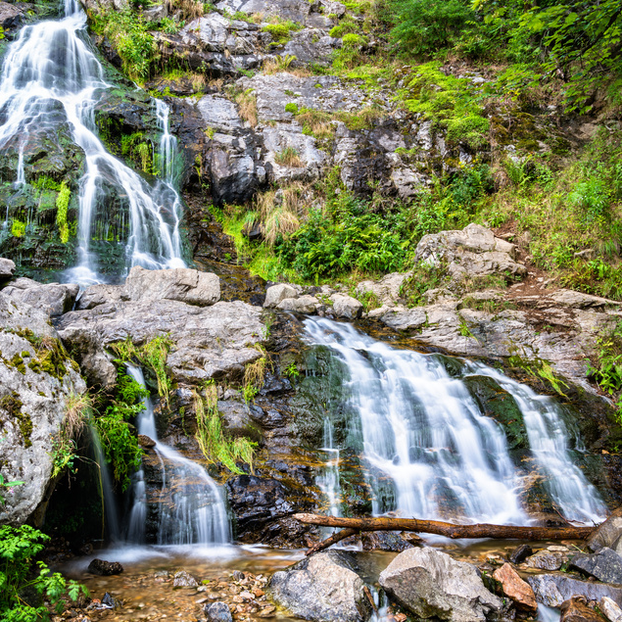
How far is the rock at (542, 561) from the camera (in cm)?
394.7
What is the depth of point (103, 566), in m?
3.75
